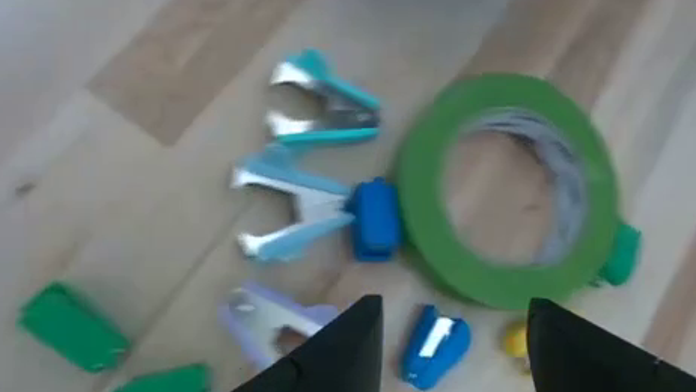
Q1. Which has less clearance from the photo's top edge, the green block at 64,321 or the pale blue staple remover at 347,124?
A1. the pale blue staple remover

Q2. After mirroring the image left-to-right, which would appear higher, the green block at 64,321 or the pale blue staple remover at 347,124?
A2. the pale blue staple remover

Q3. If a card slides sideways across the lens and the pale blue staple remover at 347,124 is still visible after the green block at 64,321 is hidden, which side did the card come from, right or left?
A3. left

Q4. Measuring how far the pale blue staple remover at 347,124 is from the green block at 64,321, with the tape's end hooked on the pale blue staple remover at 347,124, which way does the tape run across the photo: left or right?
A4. left

